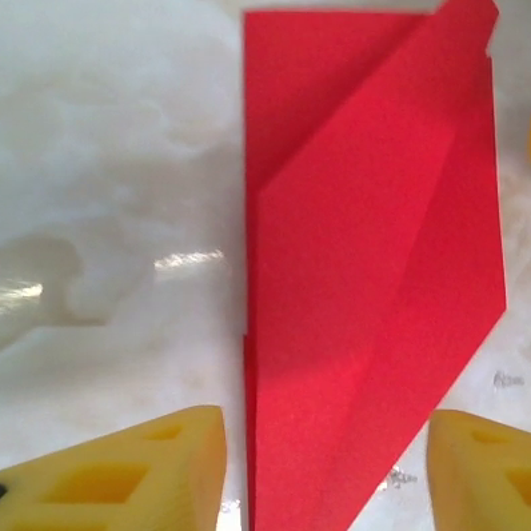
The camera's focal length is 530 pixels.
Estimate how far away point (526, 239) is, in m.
0.197
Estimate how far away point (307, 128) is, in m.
0.164
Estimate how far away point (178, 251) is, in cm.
14.8
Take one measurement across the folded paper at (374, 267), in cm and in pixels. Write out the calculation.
True size ≈ 15.6 cm
Edge pixels: (374, 12), (374, 490)
Size in the image = 490 - 12 = 478 px
